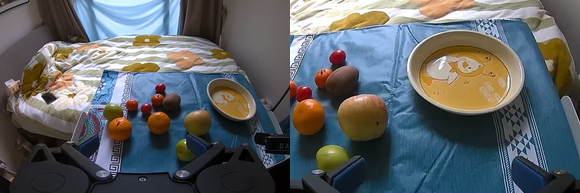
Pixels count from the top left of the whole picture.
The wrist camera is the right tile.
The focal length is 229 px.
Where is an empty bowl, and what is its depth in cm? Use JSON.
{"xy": [414, 57], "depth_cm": 39.3}
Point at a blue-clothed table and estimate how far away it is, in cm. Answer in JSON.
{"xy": [434, 167], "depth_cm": 30.3}
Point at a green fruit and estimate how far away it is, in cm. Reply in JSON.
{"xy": [332, 158], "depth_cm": 26.8}
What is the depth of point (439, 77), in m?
0.396
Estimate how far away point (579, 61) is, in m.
0.919
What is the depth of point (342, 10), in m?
0.915
